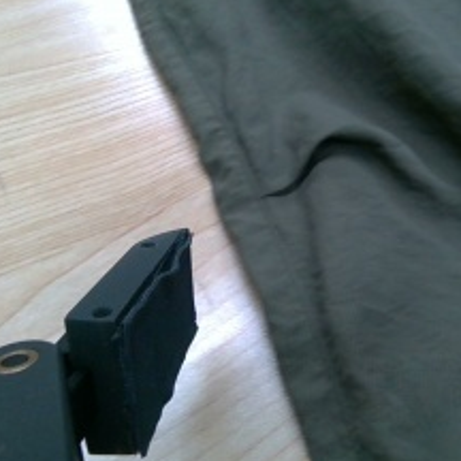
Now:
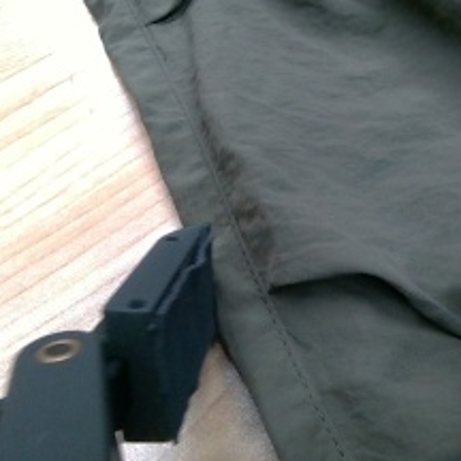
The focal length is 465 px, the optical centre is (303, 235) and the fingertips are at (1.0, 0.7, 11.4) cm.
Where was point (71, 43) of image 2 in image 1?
[180, 201]
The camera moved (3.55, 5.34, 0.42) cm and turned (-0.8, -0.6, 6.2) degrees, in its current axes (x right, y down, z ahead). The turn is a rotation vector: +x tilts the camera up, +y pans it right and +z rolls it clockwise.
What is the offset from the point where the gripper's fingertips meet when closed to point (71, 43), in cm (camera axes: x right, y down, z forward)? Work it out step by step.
Same point in image 1: (180, 201)
Lens distortion: small
Without the rotation = (180, 201) rotated by (0.8, 0.6, -6.2) degrees = (182, 208)
Shift in y = 208 - 43 = 165 px
Pixels from centre = 208 - 235 = -27 px
Depth = (focal length · move down - pixels from centre · move ahead) / shift = (465 · 5.34 - (-27) · 0.42) / 165 = (2483.1 - (-11.34)) / 165 = 2494.44 / 165 = 15.1 cm
Right of the camera = (x - centre x) · depth / focal length = (71 - 303) · 15.1 / 465 = -7.5 cm
Down from the camera = (y - centre y) · depth / focal length = (43 - 235) · 15.1 / 465 = -6.2 cm
From the fingertips = (right, down, depth) - fingertips = (-7.5, -6.2, 15.1) - (1.0, 0.7, 11.4) = (-8.5, -6.9, 3.7) cm
Between the fingers? no
